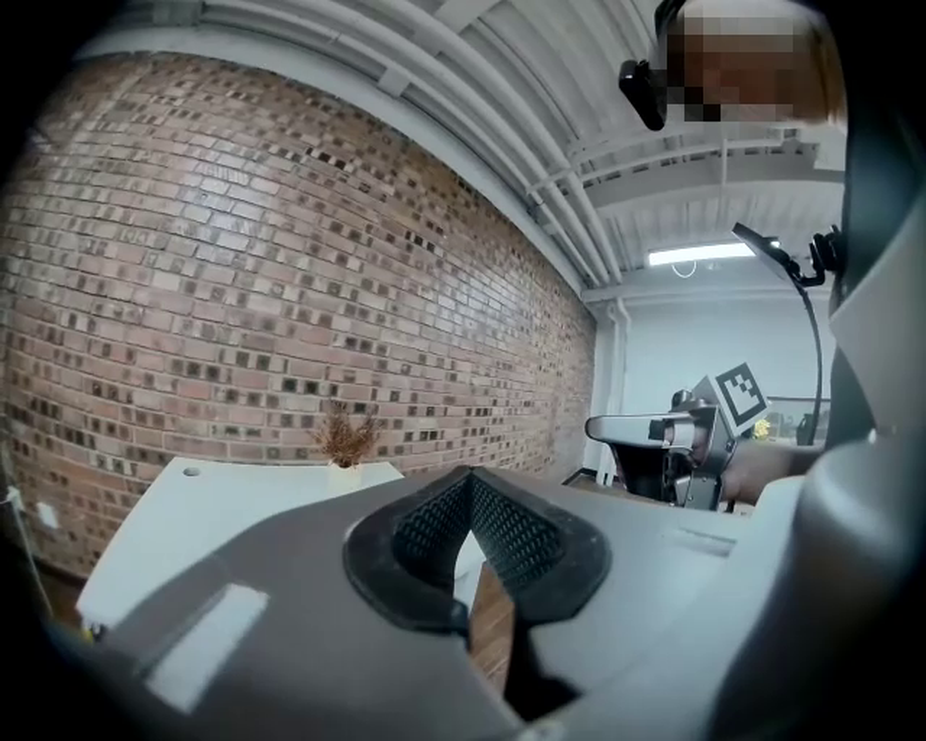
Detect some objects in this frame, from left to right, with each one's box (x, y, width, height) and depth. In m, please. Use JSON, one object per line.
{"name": "dried brown plant", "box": [315, 402, 66, 65], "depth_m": 0.555}
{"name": "white vase", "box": [327, 462, 35, 33], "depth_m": 0.558}

